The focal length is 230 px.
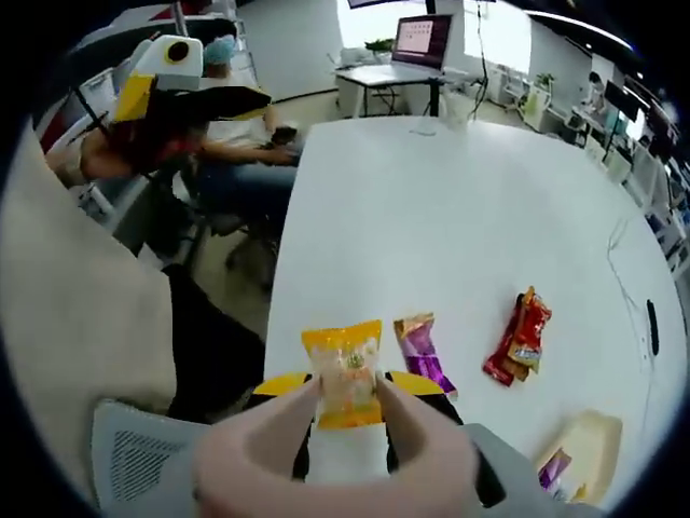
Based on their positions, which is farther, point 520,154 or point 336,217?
point 520,154

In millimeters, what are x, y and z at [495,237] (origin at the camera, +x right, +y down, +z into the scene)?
(195, -38, 257)

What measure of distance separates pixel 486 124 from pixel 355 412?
0.73 meters

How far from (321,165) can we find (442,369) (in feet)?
1.24

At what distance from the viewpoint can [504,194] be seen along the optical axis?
30.3 cm

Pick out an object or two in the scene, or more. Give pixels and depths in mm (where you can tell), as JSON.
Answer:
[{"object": "purple packet", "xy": [423, 352], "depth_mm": 180}, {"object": "seated person", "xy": [244, 132], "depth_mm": 776}, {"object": "white table", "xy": [431, 216], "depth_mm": 290}, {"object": "pale container", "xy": [588, 445]}, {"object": "orange snack packet", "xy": [345, 372], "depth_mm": 126}]

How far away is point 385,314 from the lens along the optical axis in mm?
223

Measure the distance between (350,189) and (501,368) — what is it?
31.0cm

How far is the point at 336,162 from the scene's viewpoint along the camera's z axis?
1.283 ft

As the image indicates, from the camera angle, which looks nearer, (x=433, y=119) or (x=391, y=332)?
(x=391, y=332)

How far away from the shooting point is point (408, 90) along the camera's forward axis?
6.998 ft

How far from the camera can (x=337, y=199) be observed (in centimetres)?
32.9

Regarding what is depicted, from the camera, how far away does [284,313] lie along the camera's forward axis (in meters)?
0.24

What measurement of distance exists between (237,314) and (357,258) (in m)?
1.03

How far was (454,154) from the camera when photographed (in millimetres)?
377

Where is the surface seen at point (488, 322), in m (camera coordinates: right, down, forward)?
(0.146, 0.058, 0.201)

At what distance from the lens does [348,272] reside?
10.07 inches

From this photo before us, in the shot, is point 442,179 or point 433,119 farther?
point 433,119
